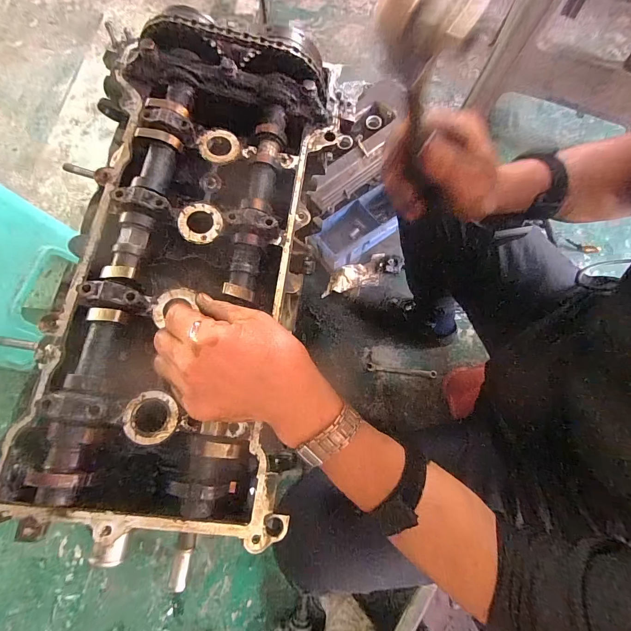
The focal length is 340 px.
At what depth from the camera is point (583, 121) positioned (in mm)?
975

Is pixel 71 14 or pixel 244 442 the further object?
pixel 71 14

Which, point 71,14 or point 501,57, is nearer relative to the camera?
point 501,57

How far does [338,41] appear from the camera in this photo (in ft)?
3.65

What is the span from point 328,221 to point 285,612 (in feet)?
2.72

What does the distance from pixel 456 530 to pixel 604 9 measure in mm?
1659

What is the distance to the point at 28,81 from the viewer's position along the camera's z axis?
1.12m

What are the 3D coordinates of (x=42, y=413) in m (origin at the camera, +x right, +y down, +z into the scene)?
(-0.195, 0.070, 0.246)

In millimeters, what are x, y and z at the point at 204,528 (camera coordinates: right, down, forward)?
(-83, 160, 258)

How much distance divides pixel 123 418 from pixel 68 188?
104.8cm

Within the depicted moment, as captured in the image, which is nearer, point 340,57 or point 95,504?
point 95,504

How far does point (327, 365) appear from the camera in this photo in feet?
2.64

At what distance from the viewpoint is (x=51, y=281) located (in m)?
0.89

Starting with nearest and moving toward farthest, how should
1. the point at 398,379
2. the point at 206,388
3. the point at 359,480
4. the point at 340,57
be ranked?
the point at 206,388 → the point at 359,480 → the point at 398,379 → the point at 340,57

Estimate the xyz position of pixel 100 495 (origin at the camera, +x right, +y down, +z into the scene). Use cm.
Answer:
(-16.0, 13.3, 25.5)

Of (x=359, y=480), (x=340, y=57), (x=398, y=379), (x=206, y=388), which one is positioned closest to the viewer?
(x=206, y=388)

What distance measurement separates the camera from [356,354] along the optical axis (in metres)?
0.81

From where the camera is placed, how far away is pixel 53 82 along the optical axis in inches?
44.17

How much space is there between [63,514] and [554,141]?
4.292 feet

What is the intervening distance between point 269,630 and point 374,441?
0.63 metres

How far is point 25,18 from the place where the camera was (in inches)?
45.92

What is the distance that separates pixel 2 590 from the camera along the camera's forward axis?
679 mm

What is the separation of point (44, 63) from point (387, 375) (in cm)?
143.1
